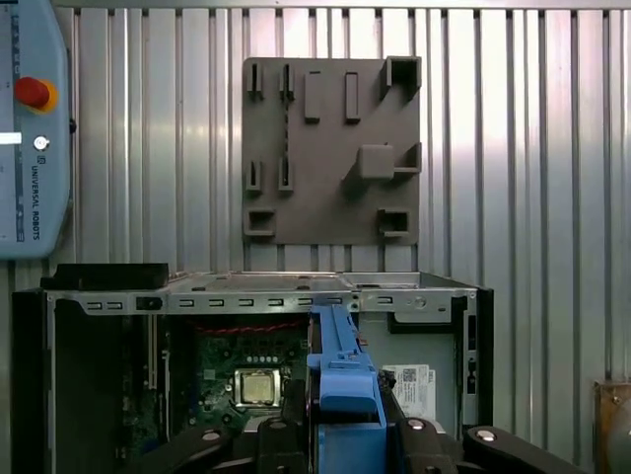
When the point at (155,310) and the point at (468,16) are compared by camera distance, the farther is the point at (468,16).
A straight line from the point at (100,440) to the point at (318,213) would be 32.3 centimetres long.
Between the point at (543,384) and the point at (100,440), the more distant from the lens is the point at (543,384).
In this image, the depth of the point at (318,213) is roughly 45.2 centimetres.
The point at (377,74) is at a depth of 45.1 centimetres.
